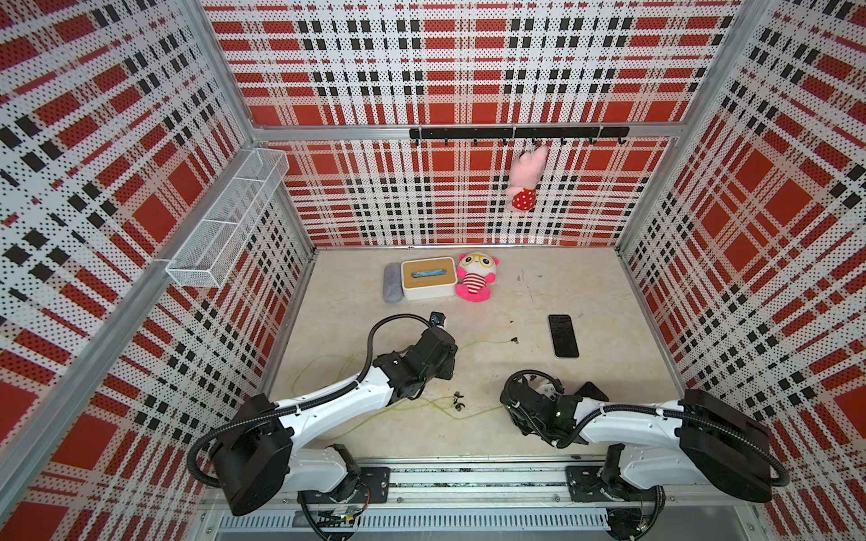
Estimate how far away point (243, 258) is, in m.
0.895
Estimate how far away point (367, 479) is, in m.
0.751
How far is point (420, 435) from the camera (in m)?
0.826
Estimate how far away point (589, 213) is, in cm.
117.5
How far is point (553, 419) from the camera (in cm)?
62.5
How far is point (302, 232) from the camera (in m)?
1.184
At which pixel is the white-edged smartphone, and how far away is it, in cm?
(557, 323), 99.4 cm
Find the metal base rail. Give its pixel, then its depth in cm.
(390, 496), 73.7 cm
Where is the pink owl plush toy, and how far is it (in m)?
(477, 270), 1.081 m
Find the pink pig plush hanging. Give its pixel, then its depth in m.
(527, 168), 0.927 m
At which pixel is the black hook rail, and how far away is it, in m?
(443, 134), 0.901 m
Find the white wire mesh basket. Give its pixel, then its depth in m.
(206, 261), 0.693 m
